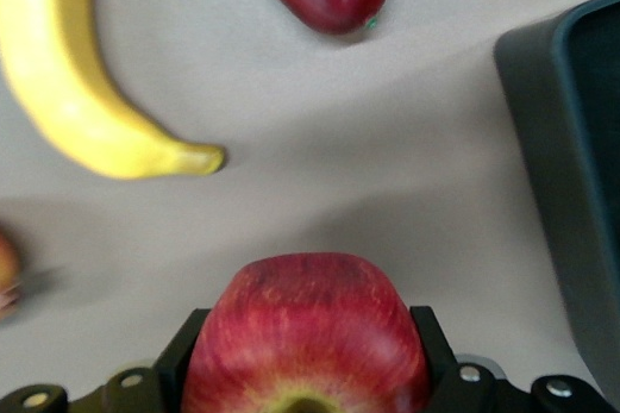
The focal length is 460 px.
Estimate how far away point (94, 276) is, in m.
0.285
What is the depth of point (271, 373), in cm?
10.9
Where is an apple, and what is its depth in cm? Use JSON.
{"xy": [308, 346], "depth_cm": 11.2}
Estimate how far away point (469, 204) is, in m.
0.275
